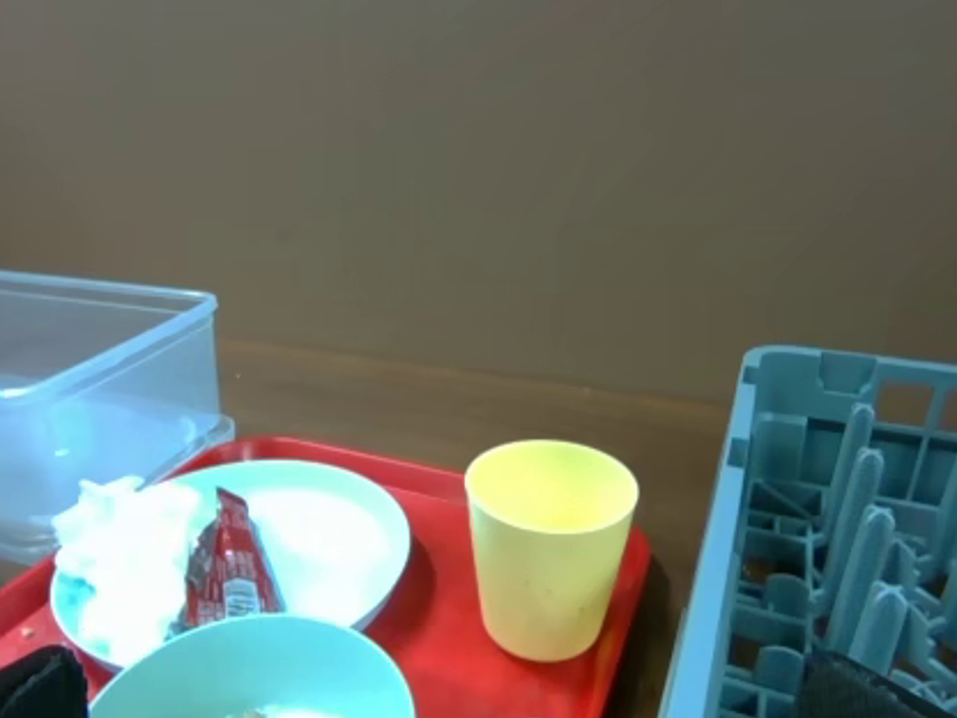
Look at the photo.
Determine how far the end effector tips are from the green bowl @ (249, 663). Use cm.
24.1 centimeters
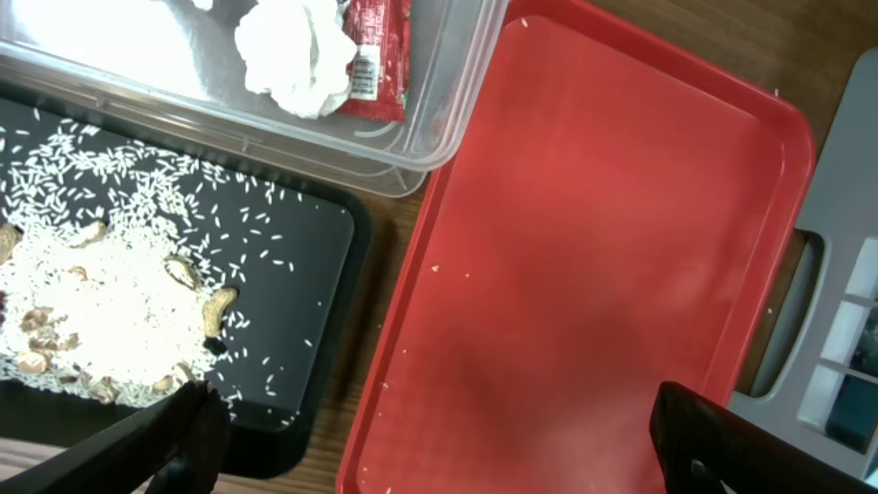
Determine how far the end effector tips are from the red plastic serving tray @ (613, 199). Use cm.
29.1 centimeters
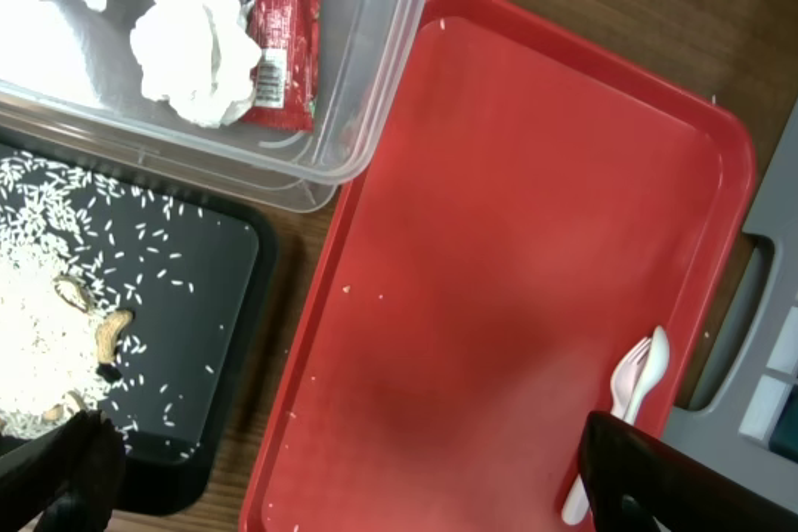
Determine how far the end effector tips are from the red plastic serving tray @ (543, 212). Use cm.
29.4 centimeters
